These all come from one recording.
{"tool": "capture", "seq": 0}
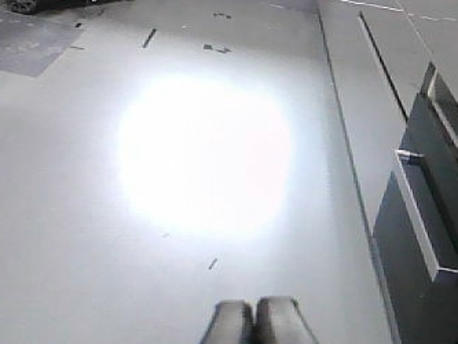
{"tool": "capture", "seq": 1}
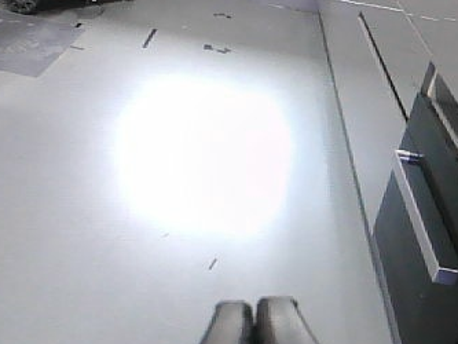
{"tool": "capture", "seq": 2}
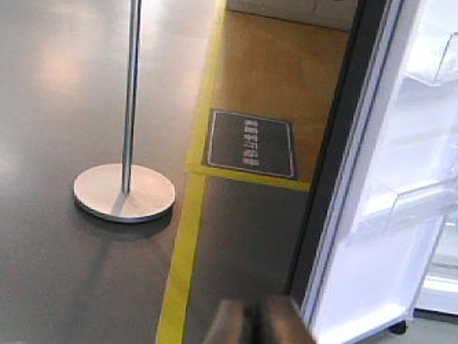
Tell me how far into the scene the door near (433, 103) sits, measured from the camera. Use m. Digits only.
1.16
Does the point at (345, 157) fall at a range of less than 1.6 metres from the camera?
yes
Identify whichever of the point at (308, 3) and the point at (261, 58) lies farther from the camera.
point at (308, 3)
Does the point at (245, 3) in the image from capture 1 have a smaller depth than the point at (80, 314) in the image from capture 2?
no
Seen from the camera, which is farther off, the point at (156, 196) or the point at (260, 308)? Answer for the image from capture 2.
point at (156, 196)
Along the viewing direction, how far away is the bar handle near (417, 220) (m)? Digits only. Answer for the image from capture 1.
1.27
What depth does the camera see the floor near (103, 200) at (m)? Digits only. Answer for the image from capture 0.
1.89
